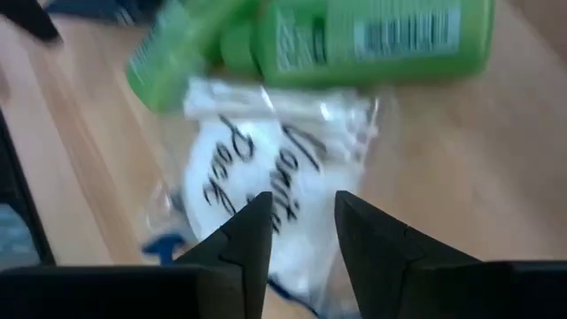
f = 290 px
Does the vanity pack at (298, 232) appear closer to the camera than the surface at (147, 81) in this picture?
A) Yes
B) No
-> A
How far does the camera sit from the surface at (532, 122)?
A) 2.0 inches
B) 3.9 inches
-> B
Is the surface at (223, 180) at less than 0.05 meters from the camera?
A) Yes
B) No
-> B
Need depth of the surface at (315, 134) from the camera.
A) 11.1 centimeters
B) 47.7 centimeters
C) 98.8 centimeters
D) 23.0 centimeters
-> A
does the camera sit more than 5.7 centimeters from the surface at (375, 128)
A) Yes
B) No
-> A
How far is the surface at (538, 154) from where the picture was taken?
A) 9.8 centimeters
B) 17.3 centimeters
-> A
